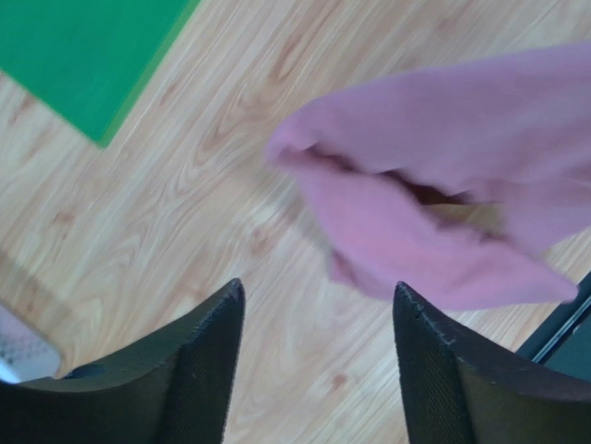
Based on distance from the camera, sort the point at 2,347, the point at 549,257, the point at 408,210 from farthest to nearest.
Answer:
the point at 2,347 > the point at 549,257 > the point at 408,210

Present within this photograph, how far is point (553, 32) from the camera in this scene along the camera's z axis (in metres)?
0.387

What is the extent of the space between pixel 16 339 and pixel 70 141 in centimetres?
21.7

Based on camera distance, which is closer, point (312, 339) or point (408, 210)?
point (408, 210)

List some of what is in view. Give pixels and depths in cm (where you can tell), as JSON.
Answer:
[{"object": "wooden bench", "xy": [137, 239], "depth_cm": 47.8}, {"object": "rose-pink t-shirt", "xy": [508, 159]}, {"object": "green mat", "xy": [68, 50], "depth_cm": 47.3}]

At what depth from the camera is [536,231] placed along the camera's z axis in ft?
1.213

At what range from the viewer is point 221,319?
113 mm

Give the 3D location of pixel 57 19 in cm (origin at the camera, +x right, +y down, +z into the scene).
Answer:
(-25.1, -21.3, 47.2)

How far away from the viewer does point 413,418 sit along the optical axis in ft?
0.360

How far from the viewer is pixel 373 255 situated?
39.3 centimetres

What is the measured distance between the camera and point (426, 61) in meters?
0.410

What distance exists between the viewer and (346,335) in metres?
0.446

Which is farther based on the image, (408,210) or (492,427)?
(408,210)

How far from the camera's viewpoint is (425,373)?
0.098 metres

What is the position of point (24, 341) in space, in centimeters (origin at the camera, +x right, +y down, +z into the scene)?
(-28.8, 12.7, 46.9)

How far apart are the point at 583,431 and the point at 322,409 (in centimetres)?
45.0

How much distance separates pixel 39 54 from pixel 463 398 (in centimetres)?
54.9

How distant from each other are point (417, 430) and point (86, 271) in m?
0.468
